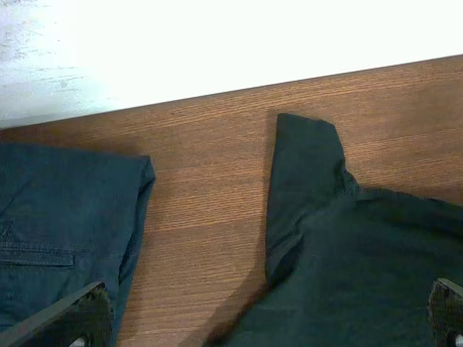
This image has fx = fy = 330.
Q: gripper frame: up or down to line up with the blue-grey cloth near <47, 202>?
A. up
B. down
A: B
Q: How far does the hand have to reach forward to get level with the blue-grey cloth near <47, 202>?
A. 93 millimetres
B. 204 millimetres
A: B
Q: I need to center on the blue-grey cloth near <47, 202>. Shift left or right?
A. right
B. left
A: B
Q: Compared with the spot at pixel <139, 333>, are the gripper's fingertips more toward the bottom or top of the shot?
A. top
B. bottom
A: A
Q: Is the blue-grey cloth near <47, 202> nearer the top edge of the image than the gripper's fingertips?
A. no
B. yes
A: B
